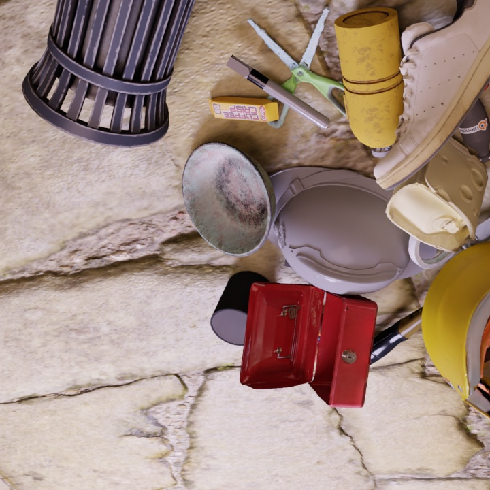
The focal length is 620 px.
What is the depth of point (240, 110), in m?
0.776
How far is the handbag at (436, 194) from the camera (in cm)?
75.8
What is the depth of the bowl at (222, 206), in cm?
84.1
